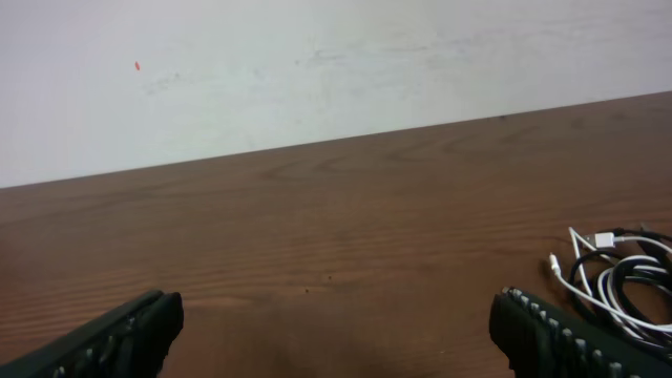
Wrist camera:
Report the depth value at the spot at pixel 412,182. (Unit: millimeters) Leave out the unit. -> 470
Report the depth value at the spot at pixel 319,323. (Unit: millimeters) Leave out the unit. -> 287
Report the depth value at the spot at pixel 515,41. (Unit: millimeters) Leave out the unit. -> 579
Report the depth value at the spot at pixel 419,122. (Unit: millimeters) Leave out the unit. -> 620
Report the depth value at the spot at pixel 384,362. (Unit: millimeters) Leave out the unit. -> 253
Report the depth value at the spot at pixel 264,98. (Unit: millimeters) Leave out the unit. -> 559
